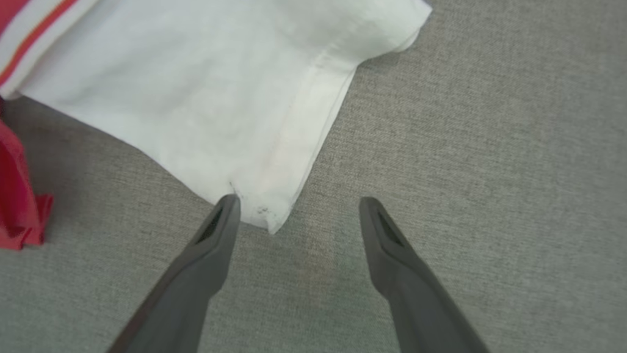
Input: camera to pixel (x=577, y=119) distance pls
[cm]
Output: 14.9 cm.
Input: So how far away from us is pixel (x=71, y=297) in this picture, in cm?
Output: The camera is 13.2 cm from pixel (x=71, y=297).
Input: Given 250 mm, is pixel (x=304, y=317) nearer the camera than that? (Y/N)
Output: Y
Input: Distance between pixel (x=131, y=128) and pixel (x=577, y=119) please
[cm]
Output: Around 20.5 cm.
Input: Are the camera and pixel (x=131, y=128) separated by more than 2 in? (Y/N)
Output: Y
